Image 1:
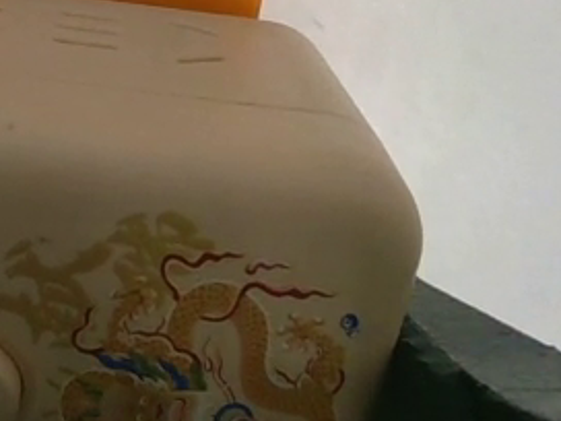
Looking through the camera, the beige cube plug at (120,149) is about 7.6 cm away.
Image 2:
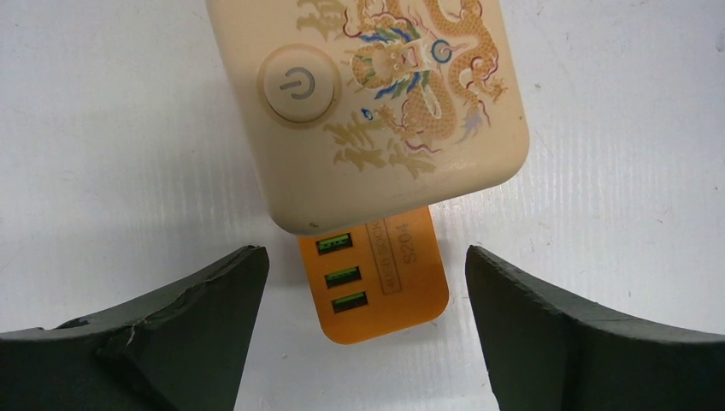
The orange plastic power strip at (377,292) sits 13.3 cm from the camera.
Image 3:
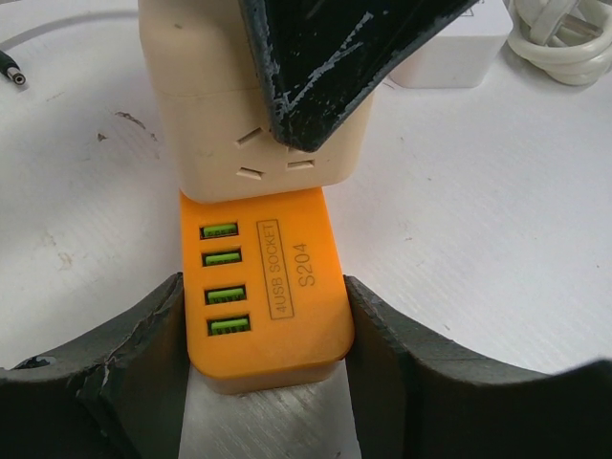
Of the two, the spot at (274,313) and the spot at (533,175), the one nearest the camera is the spot at (274,313).
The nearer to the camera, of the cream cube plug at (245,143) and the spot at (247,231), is the cream cube plug at (245,143).
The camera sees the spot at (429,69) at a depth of 21.6 cm.
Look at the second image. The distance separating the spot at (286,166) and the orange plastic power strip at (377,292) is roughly 7.6 cm.
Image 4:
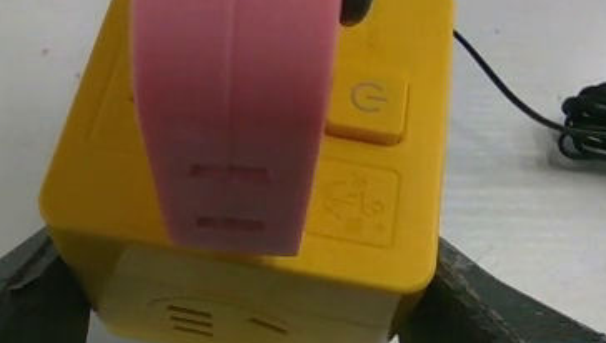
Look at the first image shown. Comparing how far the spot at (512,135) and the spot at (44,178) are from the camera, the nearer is the spot at (44,178).
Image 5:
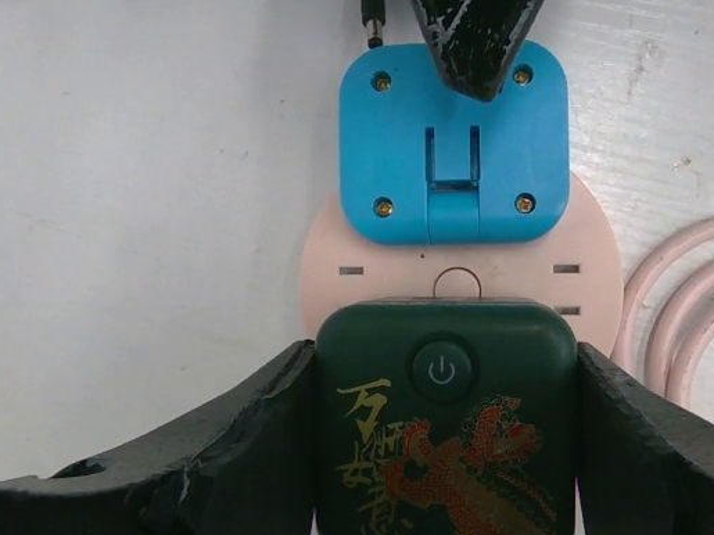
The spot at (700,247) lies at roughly 18.5 cm from the camera.
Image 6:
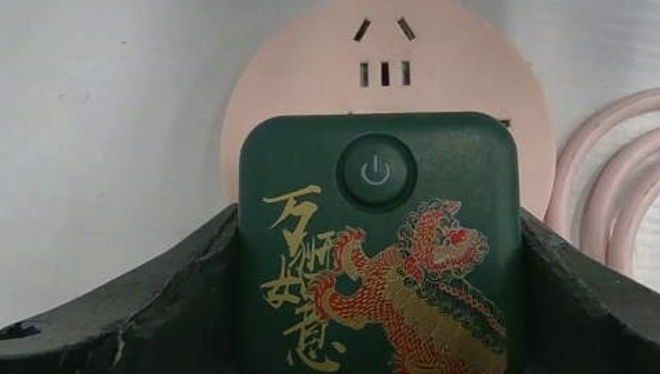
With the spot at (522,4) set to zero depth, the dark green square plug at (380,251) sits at -9.5 cm.
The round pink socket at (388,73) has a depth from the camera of 18.3 cm.
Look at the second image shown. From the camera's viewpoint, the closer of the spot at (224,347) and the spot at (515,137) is the spot at (515,137).
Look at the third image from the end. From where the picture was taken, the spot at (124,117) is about 10.6 cm away.
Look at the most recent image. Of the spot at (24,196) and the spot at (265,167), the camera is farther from the spot at (24,196).
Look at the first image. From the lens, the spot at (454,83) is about 21.7 cm away.
